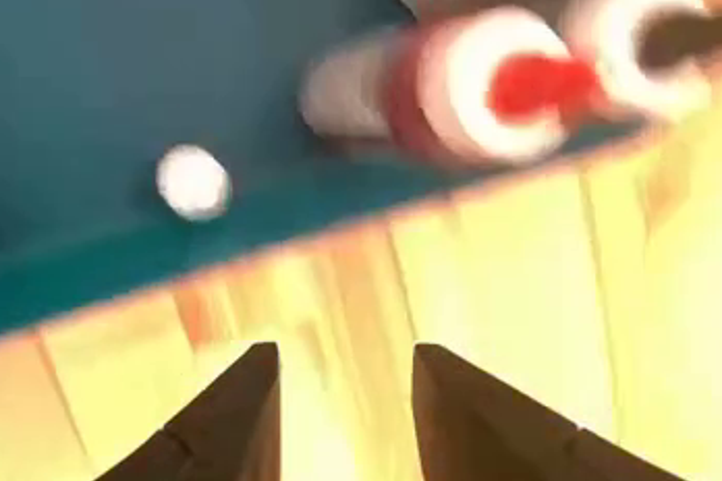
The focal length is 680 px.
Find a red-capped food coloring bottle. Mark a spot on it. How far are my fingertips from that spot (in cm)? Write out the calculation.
Where the fingertips would meet: pixel (347, 366), depth ≈ 10.9 cm
Red-capped food coloring bottle: pixel (467, 90), depth ≈ 14.0 cm
Ahead = object depth - fingertip depth = 14.0 - 10.9 = 3.1 cm
Right of the fingertips ≈ 2.8 cm
Down from the fingertips ≈ -5.2 cm
Straight-line distance = √(ahead² + right² + down²) = √(3.1² + 2.8² + (-5.2)²) = 6.7 cm
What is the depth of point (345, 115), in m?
0.185
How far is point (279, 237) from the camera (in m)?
0.166
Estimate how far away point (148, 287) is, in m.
0.161
